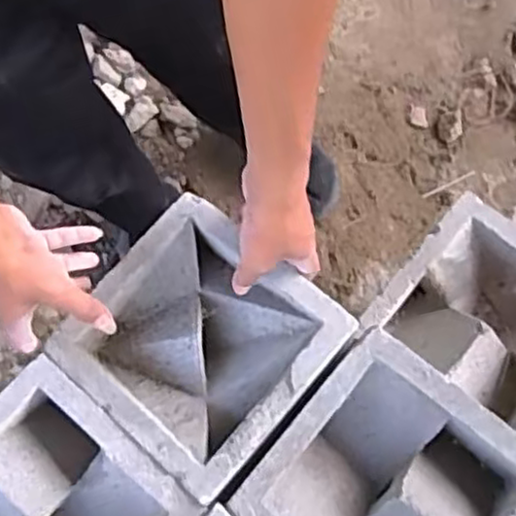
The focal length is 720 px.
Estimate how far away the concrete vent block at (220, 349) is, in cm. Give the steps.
Edge pixels: (309, 280), (149, 455)
True span ≈ 21.2 cm
Span in pixels = √((309 − 149)² + (455 − 280)²) = 237 px
Depth = focal length × true span ÷ span in pixels = 720 × 21.2 ÷ 237 = 64.4 cm
